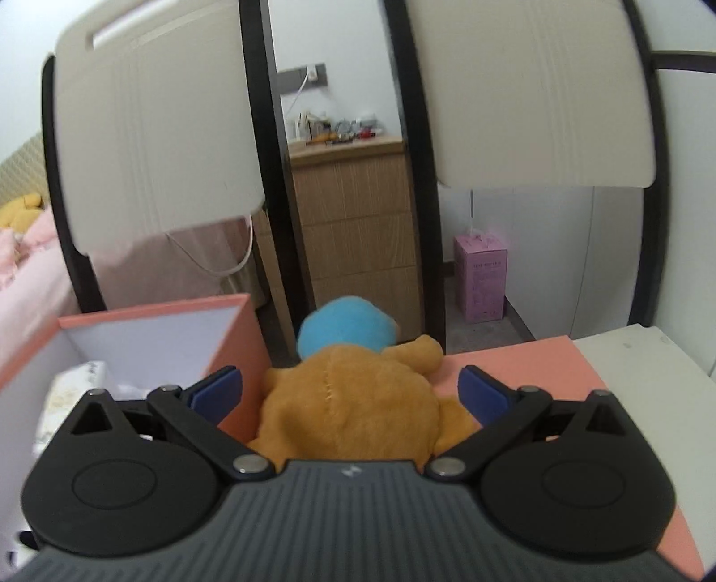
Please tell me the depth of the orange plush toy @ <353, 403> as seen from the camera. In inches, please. 6.3 inches
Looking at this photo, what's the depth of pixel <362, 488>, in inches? 1.9 inches
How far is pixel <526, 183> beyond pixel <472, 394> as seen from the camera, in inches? 6.4 inches
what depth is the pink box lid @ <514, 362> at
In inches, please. 11.0 inches
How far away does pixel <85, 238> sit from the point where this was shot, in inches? 12.8 inches
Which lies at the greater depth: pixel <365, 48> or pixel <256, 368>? Pixel <365, 48>
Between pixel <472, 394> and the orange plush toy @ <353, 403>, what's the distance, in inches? 2.7 inches
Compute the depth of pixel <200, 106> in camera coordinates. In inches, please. 10.5 inches
